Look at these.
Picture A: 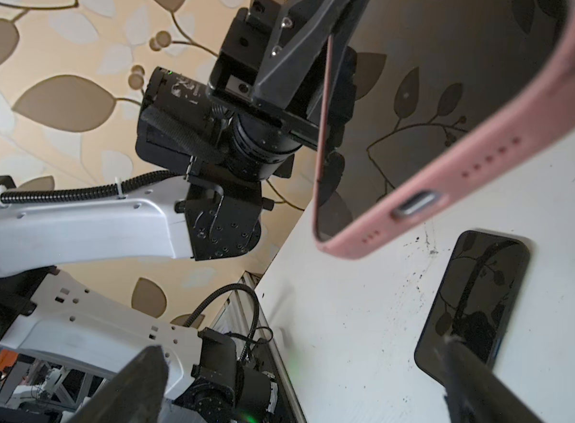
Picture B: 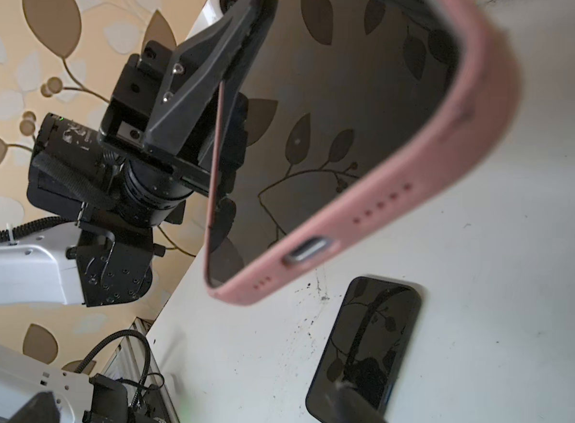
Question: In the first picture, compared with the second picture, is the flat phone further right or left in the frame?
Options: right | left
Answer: right

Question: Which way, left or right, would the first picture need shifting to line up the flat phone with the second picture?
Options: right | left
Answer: left

